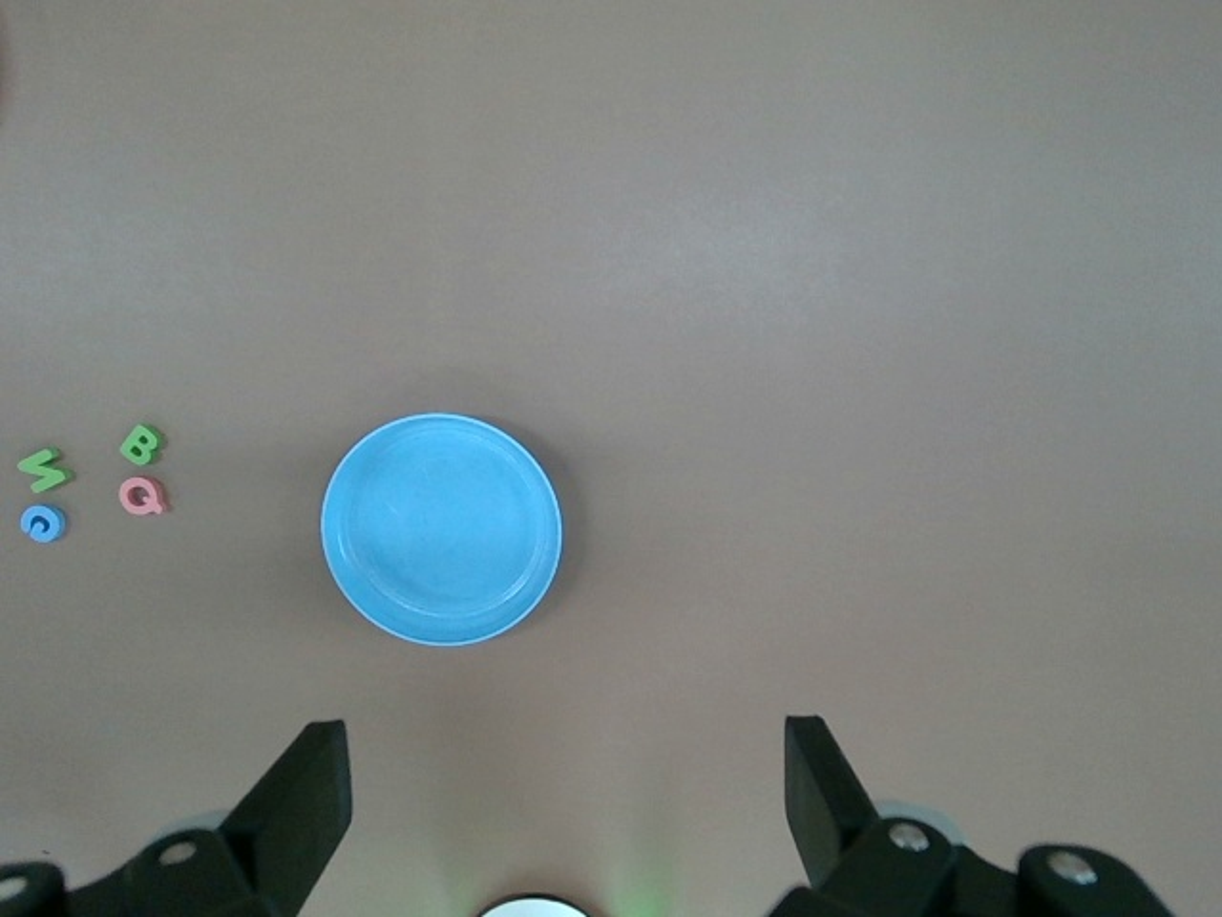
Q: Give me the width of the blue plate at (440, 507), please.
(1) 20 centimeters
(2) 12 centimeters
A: 1
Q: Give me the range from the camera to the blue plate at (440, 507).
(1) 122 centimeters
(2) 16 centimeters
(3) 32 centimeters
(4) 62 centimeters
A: 4
